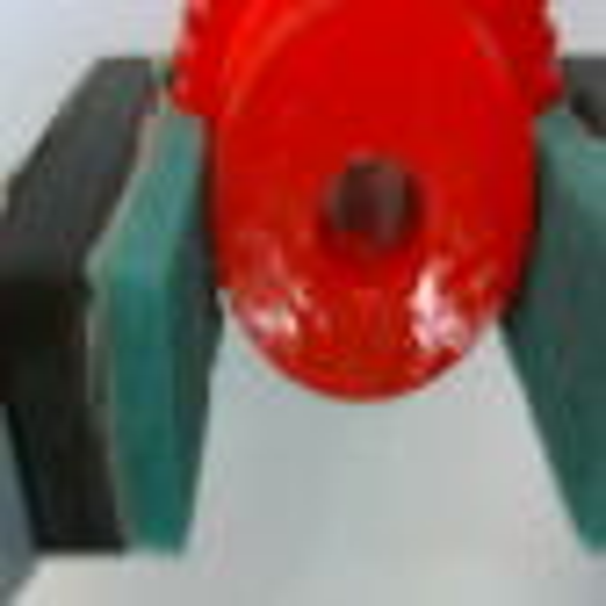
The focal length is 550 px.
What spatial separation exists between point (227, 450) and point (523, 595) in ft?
0.93

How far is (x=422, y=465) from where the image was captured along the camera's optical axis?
0.36 m

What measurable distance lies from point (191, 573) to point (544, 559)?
0.28 metres

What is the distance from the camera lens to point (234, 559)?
0.37m

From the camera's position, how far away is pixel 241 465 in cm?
34.1

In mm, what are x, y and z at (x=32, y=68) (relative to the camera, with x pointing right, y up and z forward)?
(-173, 148, 307)

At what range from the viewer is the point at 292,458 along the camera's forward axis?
34.6cm

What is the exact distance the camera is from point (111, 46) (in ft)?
0.98

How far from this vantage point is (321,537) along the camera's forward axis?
0.37m

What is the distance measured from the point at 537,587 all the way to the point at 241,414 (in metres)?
0.30

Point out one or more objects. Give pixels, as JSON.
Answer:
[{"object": "red gear", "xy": [364, 227]}]

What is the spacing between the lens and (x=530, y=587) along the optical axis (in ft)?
1.32

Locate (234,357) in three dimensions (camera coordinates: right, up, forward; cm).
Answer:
(-4.2, -3.1, 31.5)

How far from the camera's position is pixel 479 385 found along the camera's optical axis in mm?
342

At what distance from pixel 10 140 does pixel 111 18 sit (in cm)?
10.3
